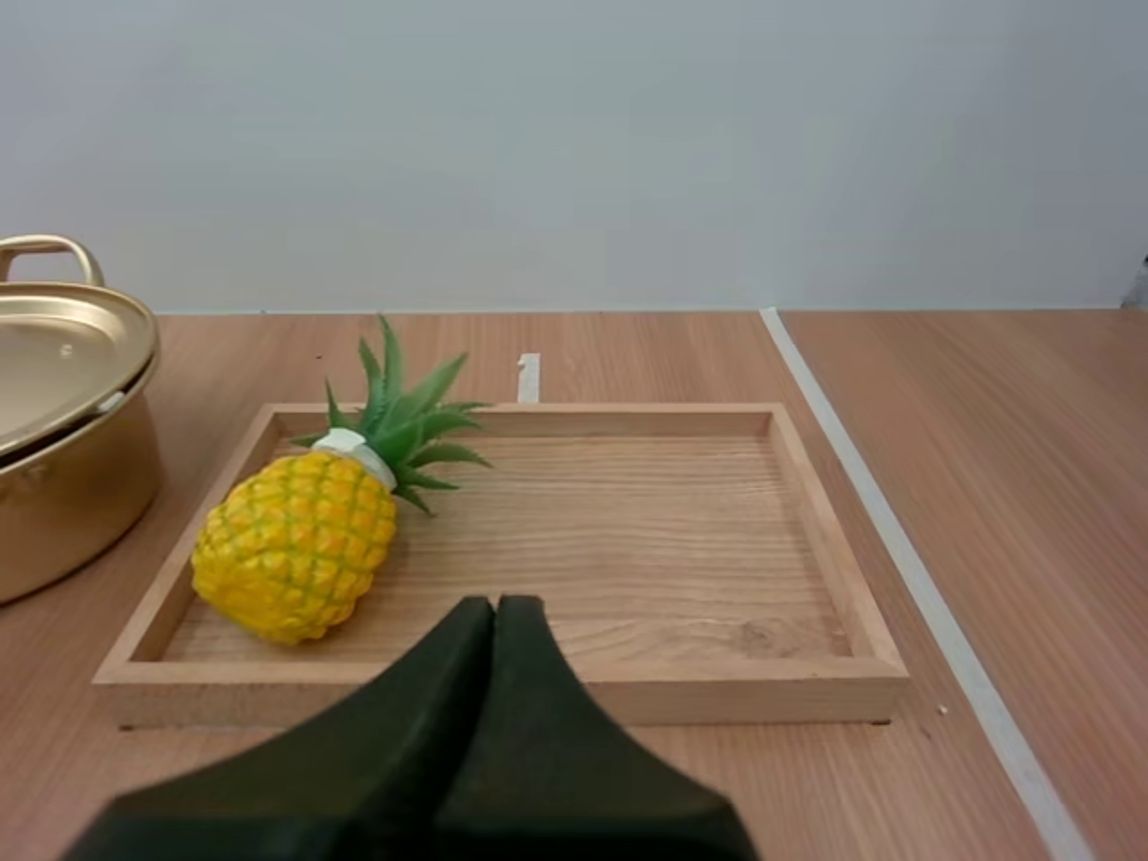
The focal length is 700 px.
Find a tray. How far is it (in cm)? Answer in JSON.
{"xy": [675, 533], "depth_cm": 29.8}
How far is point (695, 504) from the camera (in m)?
0.31
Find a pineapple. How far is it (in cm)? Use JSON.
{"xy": [293, 547], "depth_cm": 21.8}
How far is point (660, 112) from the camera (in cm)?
40.9
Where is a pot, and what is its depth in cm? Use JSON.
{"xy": [81, 470], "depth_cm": 26.2}
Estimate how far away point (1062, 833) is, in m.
0.21
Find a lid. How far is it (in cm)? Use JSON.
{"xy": [74, 339], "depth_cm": 30.2}
